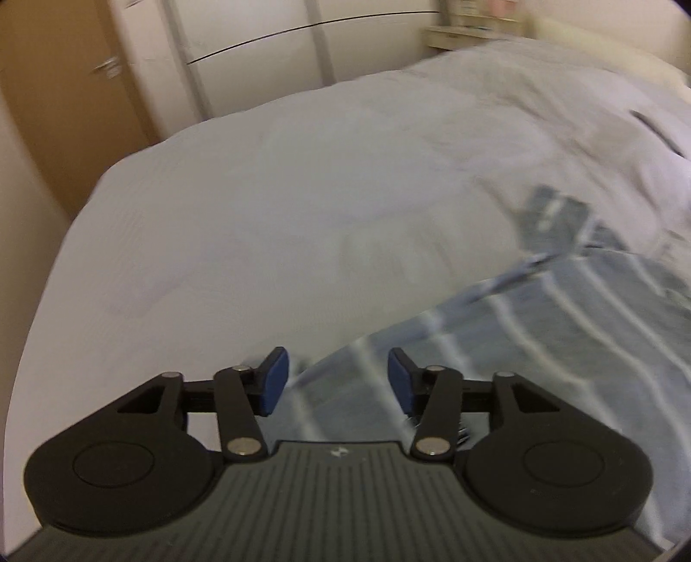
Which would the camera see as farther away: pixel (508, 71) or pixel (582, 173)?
pixel (508, 71)
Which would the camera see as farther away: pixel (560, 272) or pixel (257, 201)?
pixel (257, 201)
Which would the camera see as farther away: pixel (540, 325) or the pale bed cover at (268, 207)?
the pale bed cover at (268, 207)
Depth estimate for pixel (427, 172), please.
0.515 meters
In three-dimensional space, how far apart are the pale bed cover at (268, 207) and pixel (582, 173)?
0.577 meters
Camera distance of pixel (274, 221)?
0.467 meters
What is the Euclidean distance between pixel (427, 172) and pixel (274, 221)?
0.271 meters
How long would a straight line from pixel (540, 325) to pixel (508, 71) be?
0.799 meters
